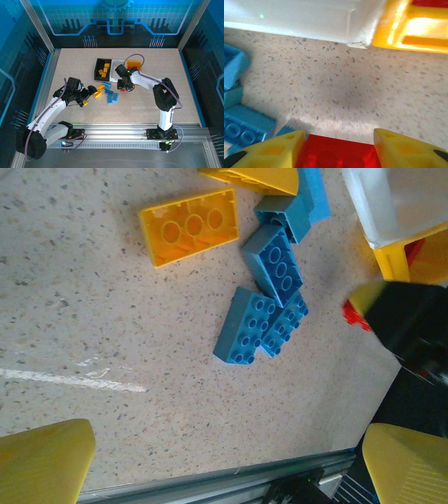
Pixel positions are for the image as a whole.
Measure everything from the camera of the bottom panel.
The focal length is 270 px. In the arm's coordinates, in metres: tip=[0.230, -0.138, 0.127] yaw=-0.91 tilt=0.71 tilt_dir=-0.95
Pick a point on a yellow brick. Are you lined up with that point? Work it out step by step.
Yellow brick: at (189, 225)
Going straight down, the gripper lands at: (108, 322)
Offset right in the picture ≈ 0.052 m
Offset up in the picture ≈ 0.055 m
Picture right, in the arm's axes = (cos(yaw), sin(yaw)) = (cos(-0.91), sin(-0.91)) = (0.614, -0.790)
Picture up, in the arm's axes = (-sin(yaw), cos(yaw)) = (0.790, 0.614)
Move = offset right × picture right + offset up × picture up = 0.052 × (0.614, -0.790) + 0.055 × (0.790, 0.614) = (0.075, -0.007) m
Goal = tip + move = (0.230, -0.138) + (0.075, -0.007) = (0.305, -0.145) m
Distance to move = √(0.075² + (-0.007)²) = 0.075 m
Lined up (within 0.02 m)? 0.075 ≥ 0.02, so no
